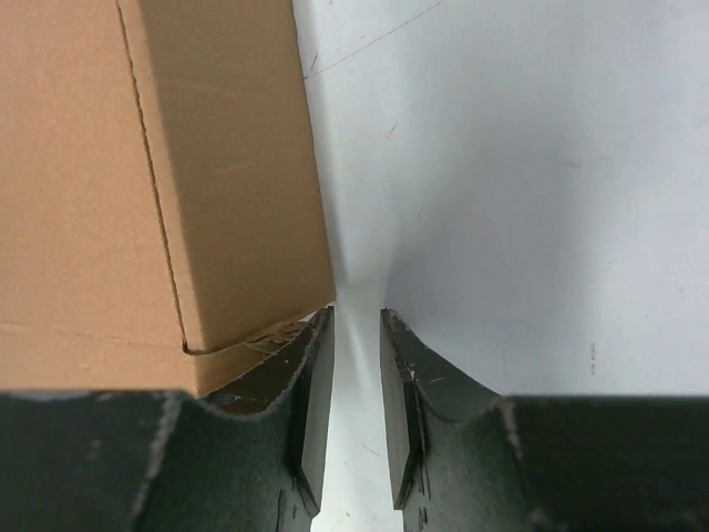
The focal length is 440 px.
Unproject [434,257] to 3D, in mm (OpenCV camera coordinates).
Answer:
(25, -4, 142)

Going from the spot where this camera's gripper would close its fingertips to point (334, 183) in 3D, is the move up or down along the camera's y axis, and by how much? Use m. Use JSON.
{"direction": "up", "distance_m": 0.048}

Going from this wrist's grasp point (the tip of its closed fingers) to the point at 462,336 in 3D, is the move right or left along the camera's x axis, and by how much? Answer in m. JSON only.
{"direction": "right", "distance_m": 0.035}

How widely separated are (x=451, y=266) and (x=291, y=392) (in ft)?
0.254

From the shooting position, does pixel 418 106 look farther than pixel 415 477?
Yes

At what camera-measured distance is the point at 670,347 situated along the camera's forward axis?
113mm

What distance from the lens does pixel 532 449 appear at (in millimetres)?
31

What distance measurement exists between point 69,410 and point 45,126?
13.0 cm

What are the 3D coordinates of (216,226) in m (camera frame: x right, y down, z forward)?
(-0.038, -0.011, 0.115)

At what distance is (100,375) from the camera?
139mm

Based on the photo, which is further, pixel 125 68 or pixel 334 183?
pixel 334 183

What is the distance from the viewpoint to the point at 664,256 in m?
0.110

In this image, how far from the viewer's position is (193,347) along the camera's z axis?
0.375 feet

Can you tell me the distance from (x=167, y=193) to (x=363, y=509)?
150mm

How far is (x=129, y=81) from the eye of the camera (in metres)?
0.104

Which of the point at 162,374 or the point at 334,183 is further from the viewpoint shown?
the point at 334,183

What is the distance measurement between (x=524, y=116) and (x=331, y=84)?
0.065 metres

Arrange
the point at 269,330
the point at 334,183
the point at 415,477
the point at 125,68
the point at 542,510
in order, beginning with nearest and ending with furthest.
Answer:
1. the point at 542,510
2. the point at 415,477
3. the point at 125,68
4. the point at 269,330
5. the point at 334,183

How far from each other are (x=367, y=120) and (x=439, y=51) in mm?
31

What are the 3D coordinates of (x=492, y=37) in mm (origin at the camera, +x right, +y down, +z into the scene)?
(37, -64, 119)

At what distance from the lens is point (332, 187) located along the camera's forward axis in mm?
156

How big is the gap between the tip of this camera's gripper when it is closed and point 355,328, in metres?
0.016

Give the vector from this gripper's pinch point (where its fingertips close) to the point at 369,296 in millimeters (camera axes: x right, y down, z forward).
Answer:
(5, -7, 9)

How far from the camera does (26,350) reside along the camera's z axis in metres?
0.165

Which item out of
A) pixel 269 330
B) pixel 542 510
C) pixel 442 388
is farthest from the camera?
pixel 269 330

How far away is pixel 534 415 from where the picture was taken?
0.109 ft

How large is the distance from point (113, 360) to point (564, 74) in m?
0.154
